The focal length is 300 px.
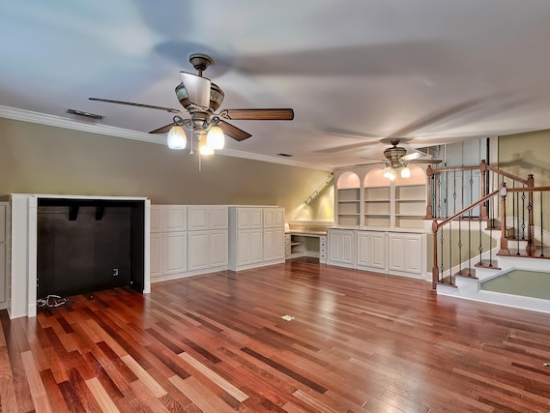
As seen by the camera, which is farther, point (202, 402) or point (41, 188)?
point (41, 188)

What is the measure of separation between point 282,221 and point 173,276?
2.94m

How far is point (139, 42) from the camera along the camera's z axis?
2231 millimetres

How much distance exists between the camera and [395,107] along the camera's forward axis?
11.8ft

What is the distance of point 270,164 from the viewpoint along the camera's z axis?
674 cm

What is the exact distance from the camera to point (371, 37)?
217cm

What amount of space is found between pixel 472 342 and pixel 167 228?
15.9 feet

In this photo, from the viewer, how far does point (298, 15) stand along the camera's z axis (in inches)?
76.5

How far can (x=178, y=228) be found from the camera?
5772 millimetres

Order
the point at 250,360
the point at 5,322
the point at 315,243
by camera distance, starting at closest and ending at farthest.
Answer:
the point at 250,360 → the point at 5,322 → the point at 315,243

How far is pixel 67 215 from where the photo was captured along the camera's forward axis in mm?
4611

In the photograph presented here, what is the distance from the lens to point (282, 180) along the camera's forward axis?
739 centimetres

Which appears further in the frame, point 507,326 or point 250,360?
point 507,326

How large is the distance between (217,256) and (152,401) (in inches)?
171

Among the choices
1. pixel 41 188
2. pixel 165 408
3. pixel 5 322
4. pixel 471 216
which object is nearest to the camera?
pixel 165 408

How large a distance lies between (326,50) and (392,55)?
549mm

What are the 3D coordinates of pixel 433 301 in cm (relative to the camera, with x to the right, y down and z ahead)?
(239, 143, 459)

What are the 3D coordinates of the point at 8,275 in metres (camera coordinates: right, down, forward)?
(-3.48, 0.90, 3.91)

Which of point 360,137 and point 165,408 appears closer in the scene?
point 165,408

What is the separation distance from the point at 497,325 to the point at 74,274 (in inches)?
232

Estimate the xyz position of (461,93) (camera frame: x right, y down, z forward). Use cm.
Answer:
(193, -117, 317)

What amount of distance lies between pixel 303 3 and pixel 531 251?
182 inches

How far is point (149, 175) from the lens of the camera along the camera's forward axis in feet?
17.0
